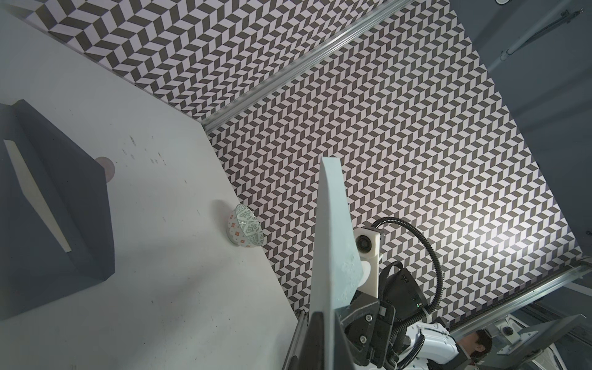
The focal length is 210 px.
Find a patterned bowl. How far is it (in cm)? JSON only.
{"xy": [245, 233], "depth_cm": 54.8}
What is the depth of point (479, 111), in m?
0.70
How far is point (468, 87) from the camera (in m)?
0.71
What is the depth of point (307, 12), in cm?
59.0
